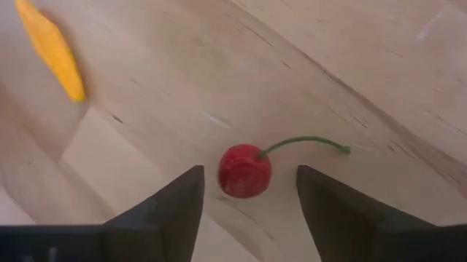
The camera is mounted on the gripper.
<question>Horizontally in the photo, is the path from the red cherry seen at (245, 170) to the yellow pepper to the right or to the left?</question>
<answer>left</answer>
<question>In the direction the gripper is pointing, would moving 19 mm take the fingertips beyond the yellow pepper? Write 1 for yes and 0 for no.</question>
<answer>0</answer>
<question>To land on the red cherry, should the yellow pepper move up or down on screen?</question>
<answer>down</answer>
